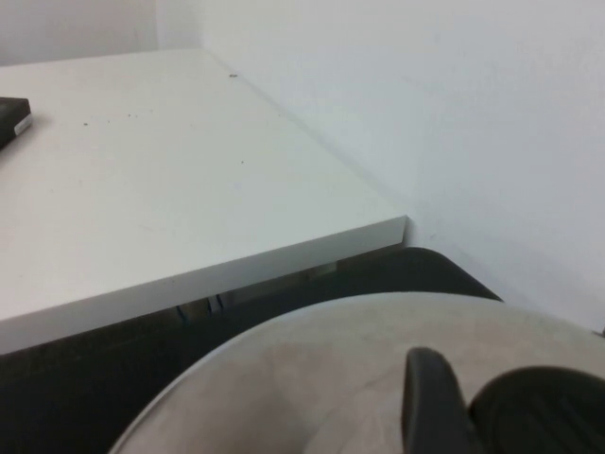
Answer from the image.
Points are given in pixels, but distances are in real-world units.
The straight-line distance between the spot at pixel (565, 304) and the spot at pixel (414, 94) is 21.8 centimetres.
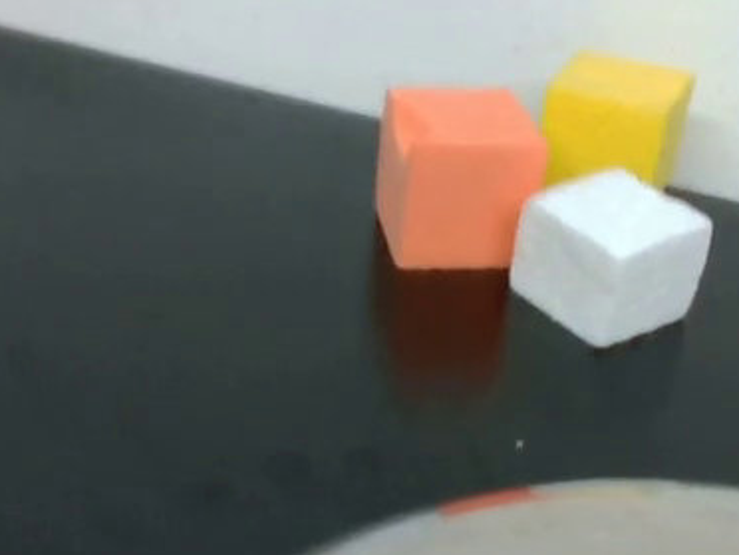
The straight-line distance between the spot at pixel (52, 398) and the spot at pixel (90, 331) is 2.7 centimetres.
